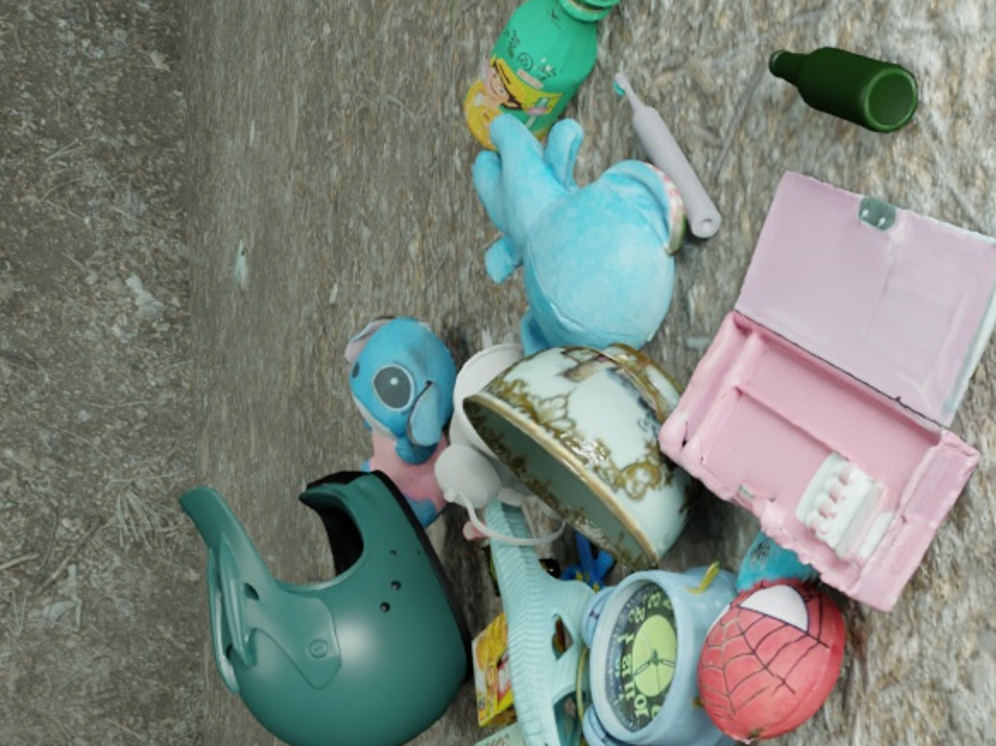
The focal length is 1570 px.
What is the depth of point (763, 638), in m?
0.80
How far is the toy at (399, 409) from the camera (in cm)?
143.5
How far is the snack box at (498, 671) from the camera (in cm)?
125.9
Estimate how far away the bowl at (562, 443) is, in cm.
97.0
